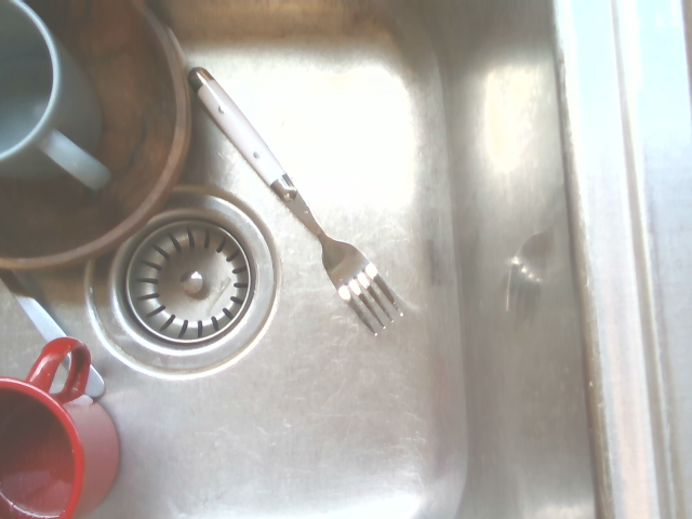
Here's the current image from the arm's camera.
The range from the camera to the red cup at (49, 443) is 37 cm.
The distance from the camera to the drain at (189, 283) is 42 cm.
The estimated depth of the white-handled fork at (292, 195) from the camera is 41 cm.
The spot at (78, 242) is at a depth of 39 cm.
Comparing the spot at (343, 355) with the spot at (596, 93), the nearer to the camera is the spot at (596, 93).
The estimated depth of the spot at (150, 486) from the camera is 40 cm.
Measured point to point, the red cup at (49, 443) and the white-handled fork at (292, 195) are 20 cm apart.
